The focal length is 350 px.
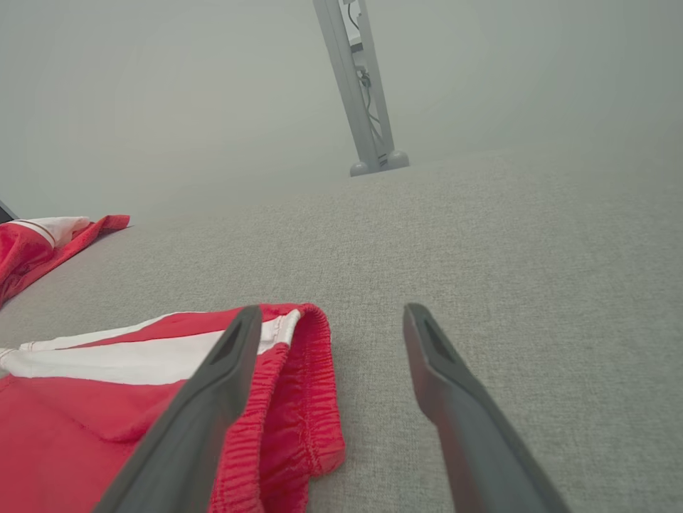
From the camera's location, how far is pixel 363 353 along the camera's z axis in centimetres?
20.3

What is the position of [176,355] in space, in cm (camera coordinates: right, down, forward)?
(-10.4, 6.2, 21.6)

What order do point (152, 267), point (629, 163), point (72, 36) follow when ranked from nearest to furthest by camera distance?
1. point (629, 163)
2. point (152, 267)
3. point (72, 36)

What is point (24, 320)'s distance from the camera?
364 millimetres

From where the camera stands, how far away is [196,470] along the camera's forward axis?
61 millimetres

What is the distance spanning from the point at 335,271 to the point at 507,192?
0.154m

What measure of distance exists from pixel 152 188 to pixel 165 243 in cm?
49.0

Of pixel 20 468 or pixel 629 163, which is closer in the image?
pixel 20 468

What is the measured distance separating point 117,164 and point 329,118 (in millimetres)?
501

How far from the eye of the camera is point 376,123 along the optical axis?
654 mm

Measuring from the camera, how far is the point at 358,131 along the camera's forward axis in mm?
660

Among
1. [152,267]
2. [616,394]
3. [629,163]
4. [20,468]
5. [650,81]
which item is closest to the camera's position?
[616,394]

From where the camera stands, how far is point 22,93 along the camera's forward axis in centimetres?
67.3

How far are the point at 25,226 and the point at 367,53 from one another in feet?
1.845

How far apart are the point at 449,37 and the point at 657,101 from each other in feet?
1.121

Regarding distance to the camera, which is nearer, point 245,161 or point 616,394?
point 616,394

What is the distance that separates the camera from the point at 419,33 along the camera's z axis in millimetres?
540

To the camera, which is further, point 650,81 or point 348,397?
point 650,81

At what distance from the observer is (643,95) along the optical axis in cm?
54.6

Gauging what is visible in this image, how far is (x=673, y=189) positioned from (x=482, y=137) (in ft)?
1.409

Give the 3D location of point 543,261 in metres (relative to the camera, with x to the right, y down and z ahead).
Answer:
(0.124, 0.003, 0.222)

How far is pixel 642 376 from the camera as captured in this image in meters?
0.158

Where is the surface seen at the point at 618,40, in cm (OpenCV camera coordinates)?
(39.8, -31.0, 50.3)
